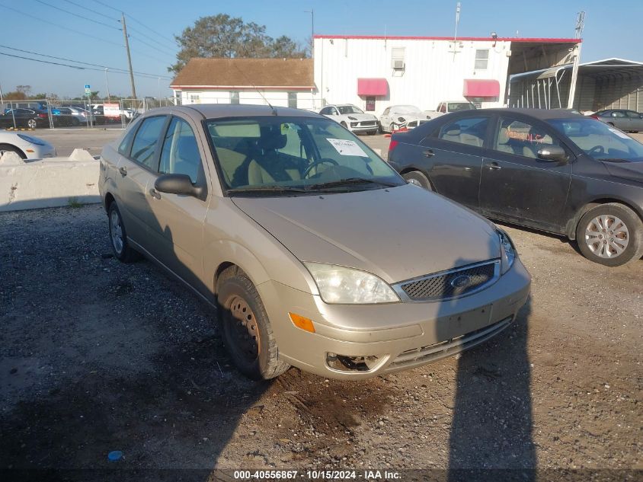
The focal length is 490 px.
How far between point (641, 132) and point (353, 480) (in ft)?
112

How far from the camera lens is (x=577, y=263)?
5.44 metres

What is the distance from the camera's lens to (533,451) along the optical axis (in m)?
2.58

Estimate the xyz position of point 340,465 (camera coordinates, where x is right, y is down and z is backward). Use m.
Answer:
(0.09, 1.14, -2.48)

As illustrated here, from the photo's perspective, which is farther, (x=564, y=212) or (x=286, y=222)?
(x=564, y=212)

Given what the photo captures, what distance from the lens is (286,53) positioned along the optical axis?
215 ft

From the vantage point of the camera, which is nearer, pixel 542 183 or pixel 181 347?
pixel 181 347

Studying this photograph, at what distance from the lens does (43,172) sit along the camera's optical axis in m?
7.74

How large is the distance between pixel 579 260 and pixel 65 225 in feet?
22.0

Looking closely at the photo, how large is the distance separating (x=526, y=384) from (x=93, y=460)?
2589 mm

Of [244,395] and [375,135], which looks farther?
[375,135]

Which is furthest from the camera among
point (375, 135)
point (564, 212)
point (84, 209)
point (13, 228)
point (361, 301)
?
point (375, 135)

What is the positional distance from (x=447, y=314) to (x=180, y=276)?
7.12 feet

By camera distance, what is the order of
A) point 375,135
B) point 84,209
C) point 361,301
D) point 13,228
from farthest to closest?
1. point 375,135
2. point 84,209
3. point 13,228
4. point 361,301

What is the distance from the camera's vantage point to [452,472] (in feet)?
8.02

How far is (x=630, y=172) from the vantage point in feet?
16.9

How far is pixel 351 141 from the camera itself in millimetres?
4379

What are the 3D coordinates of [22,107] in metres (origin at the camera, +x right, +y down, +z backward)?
(-19.33, -8.62, -31.55)

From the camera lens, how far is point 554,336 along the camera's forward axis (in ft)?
12.5

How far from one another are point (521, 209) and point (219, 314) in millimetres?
4120

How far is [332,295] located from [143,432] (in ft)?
4.25

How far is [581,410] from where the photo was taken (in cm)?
293

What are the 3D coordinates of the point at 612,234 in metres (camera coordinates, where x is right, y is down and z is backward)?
(3.11, -0.07, -5.23)
